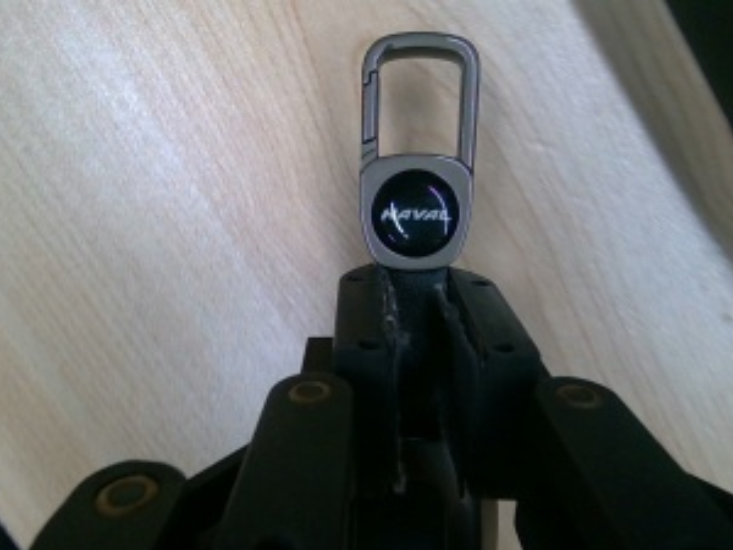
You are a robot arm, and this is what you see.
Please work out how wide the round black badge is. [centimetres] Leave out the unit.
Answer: 1.4
